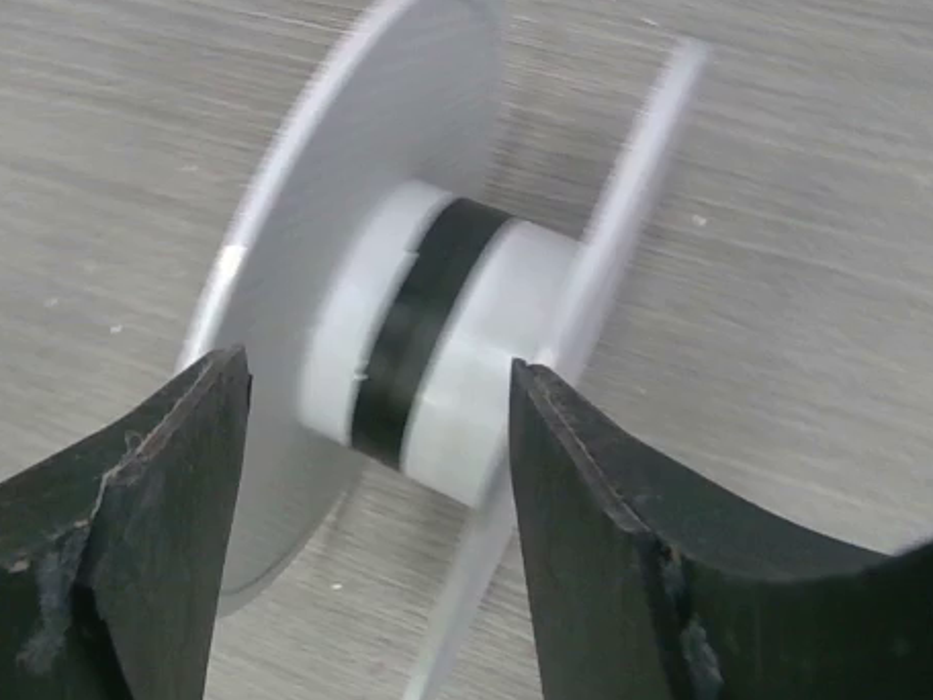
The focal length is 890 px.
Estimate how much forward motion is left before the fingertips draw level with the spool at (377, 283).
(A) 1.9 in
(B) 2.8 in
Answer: A
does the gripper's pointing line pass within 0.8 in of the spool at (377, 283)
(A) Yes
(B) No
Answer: B
